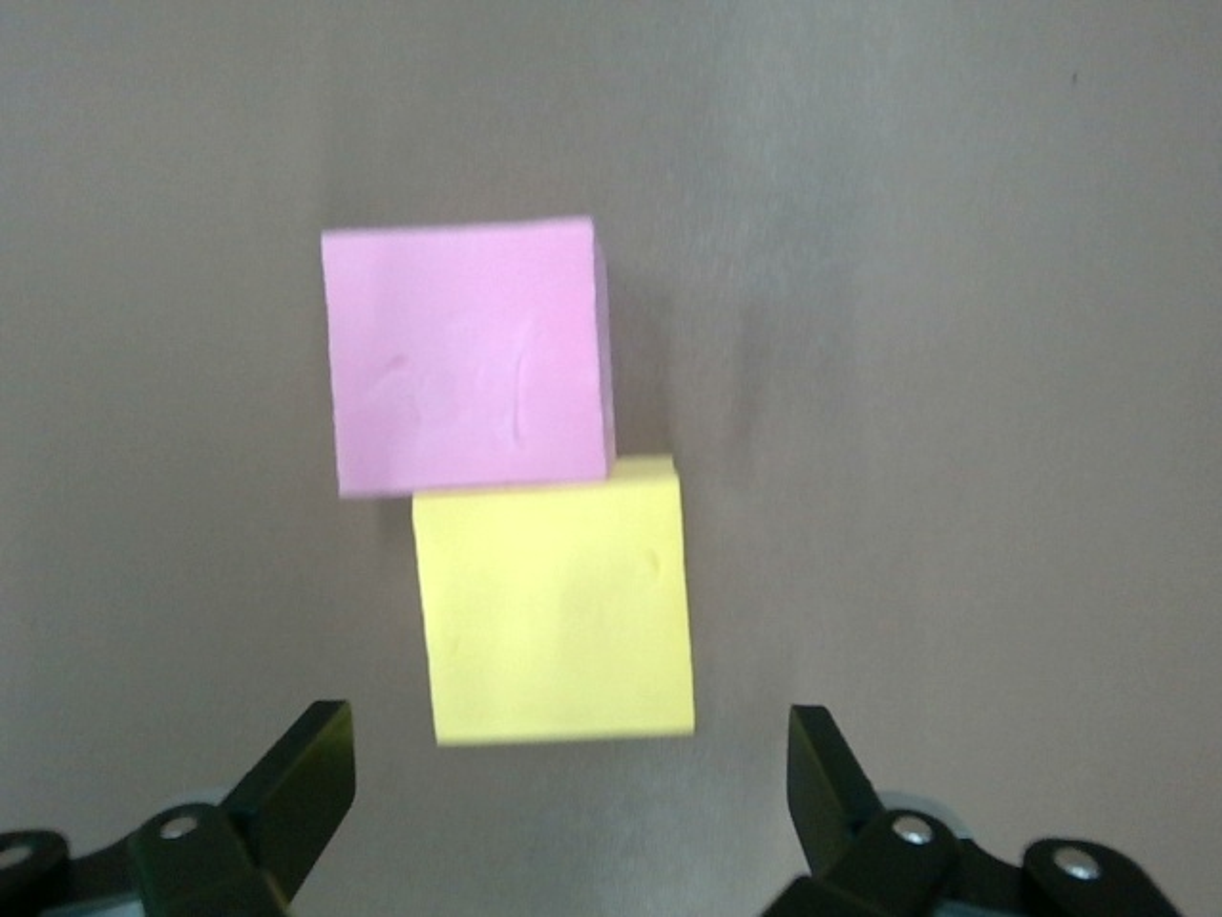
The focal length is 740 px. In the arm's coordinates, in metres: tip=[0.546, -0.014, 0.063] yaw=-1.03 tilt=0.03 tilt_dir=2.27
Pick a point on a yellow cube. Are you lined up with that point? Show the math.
Yellow cube: pixel (556, 604)
Spot straight below the gripper: (575, 721)
Error right in the image ≈ -0.004 m
Error up in the image ≈ 0.029 m
Image right, in the arm's axes = (cos(yaw), sin(yaw)) = (cos(-1.03), sin(-1.03)) = (0.515, -0.857)
Image up, in the arm's axes = (-sin(yaw), cos(yaw)) = (0.857, 0.515)
Move = error right × image right + error up × image up = -0.004 × (0.515, -0.857) + 0.029 × (0.857, 0.515) = (0.023, 0.018) m
Target = tip + move = (0.546, -0.014) + (0.023, 0.018) = (0.569, 0.004) m
Distance to move = √(0.023² + 0.018²) = 0.029 m
Lined up (within 0.02 m)? 0.029 ≥ 0.02, so no
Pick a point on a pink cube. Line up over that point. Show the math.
Pink cube: pixel (472, 356)
Spot straight below the gripper: (575, 721)
Error right in the image ≈ -0.021 m
Error up in the image ≈ 0.087 m
Image right, in the arm's axes = (cos(yaw), sin(yaw)) = (cos(-1.03), sin(-1.03)) = (0.515, -0.857)
Image up, in the arm's axes = (-sin(yaw), cos(yaw)) = (0.857, 0.515)
Move = error right × image right + error up × image up = -0.021 × (0.515, -0.857) + 0.087 × (0.857, 0.515) = (0.064, 0.063) m
Target = tip + move = (0.546, -0.014) + (0.064, 0.063) = (0.610, 0.049) m
Distance to move = √(0.064² + 0.063²) = 0.090 m
Lined up before the move (within 0.02 m)? 0.090 ≥ 0.02, so no
